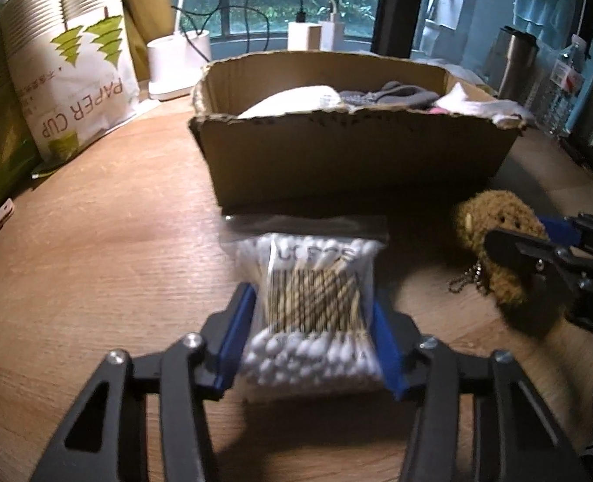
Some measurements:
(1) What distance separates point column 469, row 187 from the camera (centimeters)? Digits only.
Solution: 19.5
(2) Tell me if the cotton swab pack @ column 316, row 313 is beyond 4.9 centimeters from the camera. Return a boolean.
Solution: True
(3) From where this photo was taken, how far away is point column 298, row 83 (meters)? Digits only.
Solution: 0.217
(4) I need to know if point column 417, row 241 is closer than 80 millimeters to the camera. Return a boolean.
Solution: False
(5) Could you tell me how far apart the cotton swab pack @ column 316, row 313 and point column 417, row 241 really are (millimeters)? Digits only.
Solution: 97
